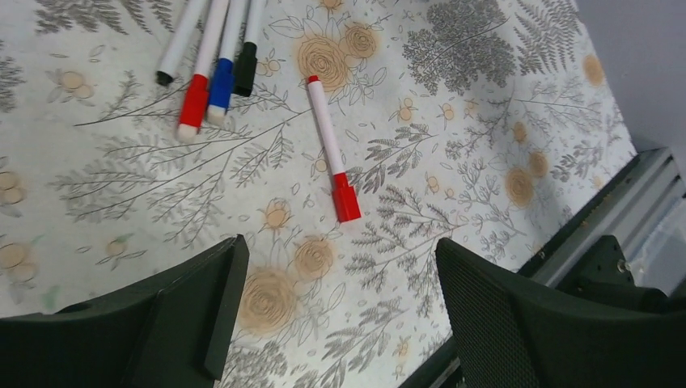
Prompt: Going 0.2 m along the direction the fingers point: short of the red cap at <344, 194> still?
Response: No

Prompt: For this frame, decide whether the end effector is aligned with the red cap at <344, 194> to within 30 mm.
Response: No

